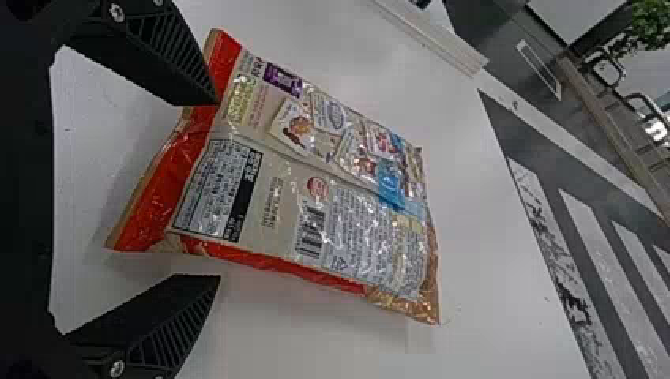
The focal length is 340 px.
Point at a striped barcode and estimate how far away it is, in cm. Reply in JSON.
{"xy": [313, 217], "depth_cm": 20.9}
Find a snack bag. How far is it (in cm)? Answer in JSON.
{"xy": [282, 185], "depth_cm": 20.8}
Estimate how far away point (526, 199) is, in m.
2.478
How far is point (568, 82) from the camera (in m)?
6.615
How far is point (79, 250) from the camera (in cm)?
16.9
